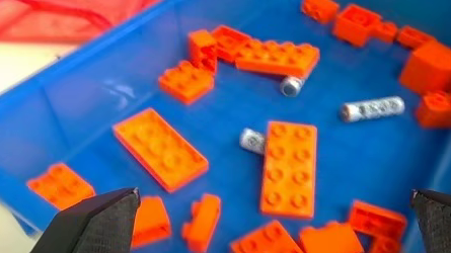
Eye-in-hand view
Q1. Tell me how wide the orange two-by-four brick at (156,145) is.
A1. Something like 3 centimeters.

Q2. what depth is the small white-grey cylindrical battery at (386,106) at
A2. 29 centimeters or so.

Q3. Estimate depth: the small grey cylindrical battery at (292,84).
A3. 30 centimeters or so.

